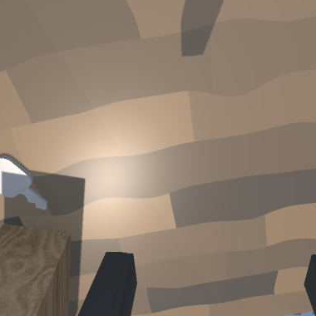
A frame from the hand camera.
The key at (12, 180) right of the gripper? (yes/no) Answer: no
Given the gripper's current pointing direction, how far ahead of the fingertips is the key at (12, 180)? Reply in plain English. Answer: To be level with the key at (12, 180), the gripper must still advance 83 mm.
